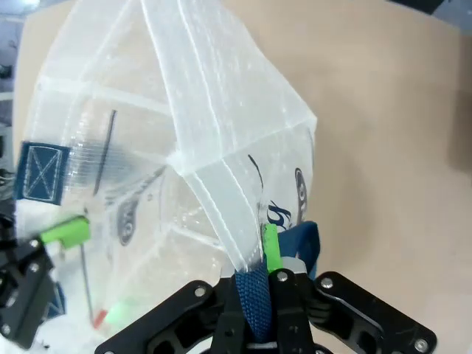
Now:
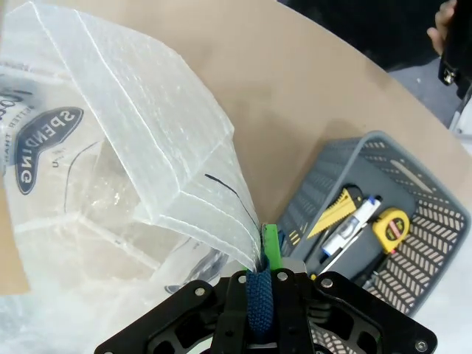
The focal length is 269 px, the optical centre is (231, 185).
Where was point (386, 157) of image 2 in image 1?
out of view
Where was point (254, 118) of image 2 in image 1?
[351, 126]
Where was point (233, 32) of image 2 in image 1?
[298, 44]
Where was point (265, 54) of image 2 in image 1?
[338, 57]
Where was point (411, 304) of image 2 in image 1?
out of view
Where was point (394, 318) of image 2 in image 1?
on the gripper
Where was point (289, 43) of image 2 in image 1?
[356, 39]
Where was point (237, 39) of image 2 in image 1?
[305, 51]
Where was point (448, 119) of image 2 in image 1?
out of view
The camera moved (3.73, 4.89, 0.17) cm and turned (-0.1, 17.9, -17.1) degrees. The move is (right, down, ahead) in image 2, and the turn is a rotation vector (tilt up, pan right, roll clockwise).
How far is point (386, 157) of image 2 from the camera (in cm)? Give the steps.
In image 1: out of view, so can't triangulate
Depth by eye ~ 28.6 cm
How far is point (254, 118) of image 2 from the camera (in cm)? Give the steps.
In image 1: (351, 126)
Lens distortion: too large to triangulate
Depth by eye ~ 36.4 cm
